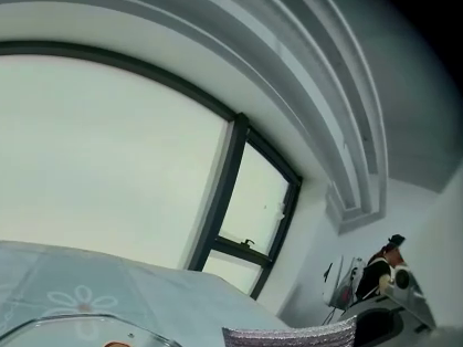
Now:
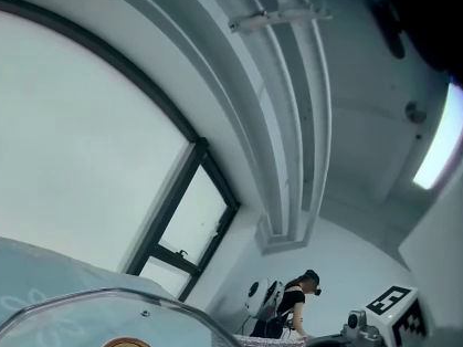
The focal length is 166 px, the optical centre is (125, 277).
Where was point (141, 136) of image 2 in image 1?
[176, 128]
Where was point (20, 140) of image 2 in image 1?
[62, 160]
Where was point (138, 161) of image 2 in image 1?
[179, 153]
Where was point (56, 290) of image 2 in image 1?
[104, 286]
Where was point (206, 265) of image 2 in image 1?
[277, 254]
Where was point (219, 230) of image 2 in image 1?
[285, 211]
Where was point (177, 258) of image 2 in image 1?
[243, 248]
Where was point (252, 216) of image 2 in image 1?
[318, 189]
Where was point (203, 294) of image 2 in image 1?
[279, 287]
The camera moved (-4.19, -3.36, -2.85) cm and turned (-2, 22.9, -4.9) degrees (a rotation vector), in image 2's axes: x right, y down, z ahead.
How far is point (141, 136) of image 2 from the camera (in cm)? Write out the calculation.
Match in image 1: (176, 128)
Lens distortion: too large to triangulate
Depth ≈ 83.4 cm
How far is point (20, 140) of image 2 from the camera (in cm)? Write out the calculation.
Match in image 1: (62, 160)
Lens distortion: too large to triangulate
Depth ≈ 57.1 cm
